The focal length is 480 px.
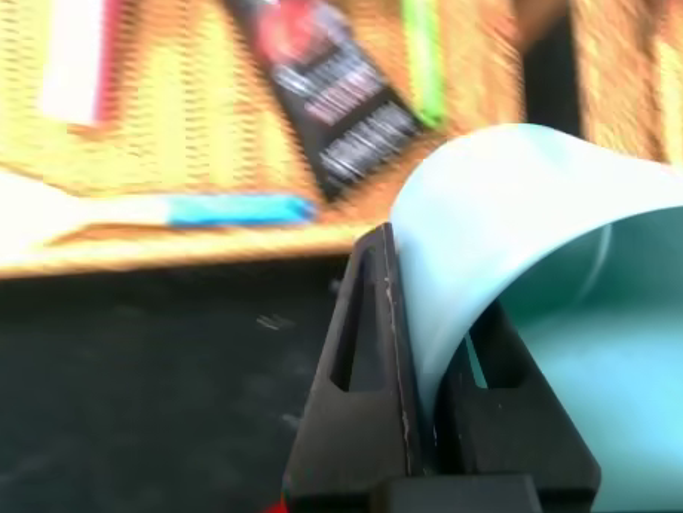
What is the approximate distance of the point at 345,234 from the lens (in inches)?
8.65

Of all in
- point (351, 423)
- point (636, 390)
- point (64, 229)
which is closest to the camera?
point (351, 423)

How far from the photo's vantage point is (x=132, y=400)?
0.859 ft

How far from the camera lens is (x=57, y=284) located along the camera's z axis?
26.3 centimetres

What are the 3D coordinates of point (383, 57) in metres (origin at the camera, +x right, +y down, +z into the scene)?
(0.026, -0.122, 0.293)

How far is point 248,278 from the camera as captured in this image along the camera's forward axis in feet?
0.909

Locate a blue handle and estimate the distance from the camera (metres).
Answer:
(241, 210), 0.252 metres

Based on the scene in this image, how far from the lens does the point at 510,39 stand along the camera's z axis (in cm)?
30.3

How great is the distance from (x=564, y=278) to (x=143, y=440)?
8.97 inches

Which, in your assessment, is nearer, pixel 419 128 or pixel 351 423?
pixel 351 423

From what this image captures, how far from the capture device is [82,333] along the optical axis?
26.2 centimetres

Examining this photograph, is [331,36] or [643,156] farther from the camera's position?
[643,156]

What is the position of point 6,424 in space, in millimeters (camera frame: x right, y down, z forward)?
(-171, 86, 252)

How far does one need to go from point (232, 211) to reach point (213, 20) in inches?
4.60

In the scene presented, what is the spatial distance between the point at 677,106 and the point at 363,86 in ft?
0.781

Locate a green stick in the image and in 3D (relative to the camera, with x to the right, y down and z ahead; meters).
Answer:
(419, 52), at (0.049, -0.126, 0.295)

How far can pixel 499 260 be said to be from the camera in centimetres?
7.3

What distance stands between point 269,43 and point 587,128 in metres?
0.212

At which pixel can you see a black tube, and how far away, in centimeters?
(331, 95), 25.4 centimeters

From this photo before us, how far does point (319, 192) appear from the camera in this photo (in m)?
0.272
